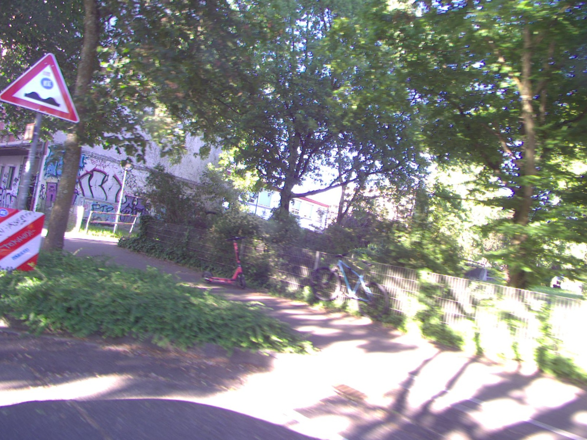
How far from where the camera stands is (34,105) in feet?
15.5

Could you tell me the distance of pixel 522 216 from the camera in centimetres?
742

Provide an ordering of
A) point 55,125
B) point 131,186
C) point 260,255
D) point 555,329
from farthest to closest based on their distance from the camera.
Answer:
point 131,186
point 260,255
point 55,125
point 555,329

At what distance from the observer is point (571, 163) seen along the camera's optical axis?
729cm

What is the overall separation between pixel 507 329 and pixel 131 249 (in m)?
11.7

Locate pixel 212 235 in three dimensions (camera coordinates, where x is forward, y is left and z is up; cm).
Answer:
(1058, 232, -44)

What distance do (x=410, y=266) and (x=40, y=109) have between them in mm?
6919

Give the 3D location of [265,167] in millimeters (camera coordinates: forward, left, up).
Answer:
(13723, 1056, 1906)

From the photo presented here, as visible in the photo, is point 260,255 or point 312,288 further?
point 260,255

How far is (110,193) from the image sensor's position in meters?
22.1

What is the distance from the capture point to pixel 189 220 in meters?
13.2

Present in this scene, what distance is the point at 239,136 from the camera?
1122 cm

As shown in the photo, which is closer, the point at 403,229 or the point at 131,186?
the point at 403,229

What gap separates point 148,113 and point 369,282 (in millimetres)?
4982

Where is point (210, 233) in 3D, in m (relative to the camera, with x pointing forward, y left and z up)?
(10.82, 2.43, -0.38)

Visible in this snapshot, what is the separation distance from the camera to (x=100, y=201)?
69.5 feet

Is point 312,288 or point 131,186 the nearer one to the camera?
point 312,288

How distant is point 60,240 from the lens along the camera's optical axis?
20.9ft

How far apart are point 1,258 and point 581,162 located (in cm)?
996

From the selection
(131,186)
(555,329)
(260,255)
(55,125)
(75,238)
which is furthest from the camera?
(131,186)

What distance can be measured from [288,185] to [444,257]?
9.21 m

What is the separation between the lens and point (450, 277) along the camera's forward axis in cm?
776

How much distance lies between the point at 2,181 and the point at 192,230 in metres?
19.8
